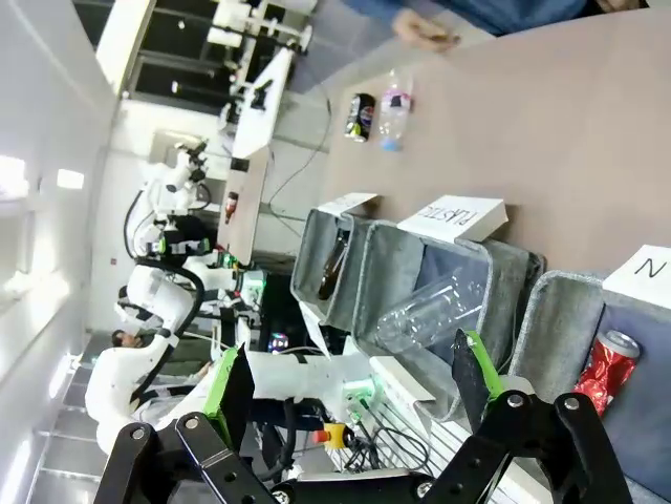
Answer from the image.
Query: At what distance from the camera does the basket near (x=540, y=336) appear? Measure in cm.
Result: 34.6
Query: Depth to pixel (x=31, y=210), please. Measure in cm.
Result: 255.0
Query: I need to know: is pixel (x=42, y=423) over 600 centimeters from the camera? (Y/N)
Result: N
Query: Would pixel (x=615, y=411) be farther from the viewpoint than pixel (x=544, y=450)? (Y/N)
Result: Y
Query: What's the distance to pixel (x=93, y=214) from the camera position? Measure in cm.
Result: 447.3
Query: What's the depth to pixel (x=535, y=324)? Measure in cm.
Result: 33.5
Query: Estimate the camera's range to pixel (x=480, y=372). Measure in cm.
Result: 11.5
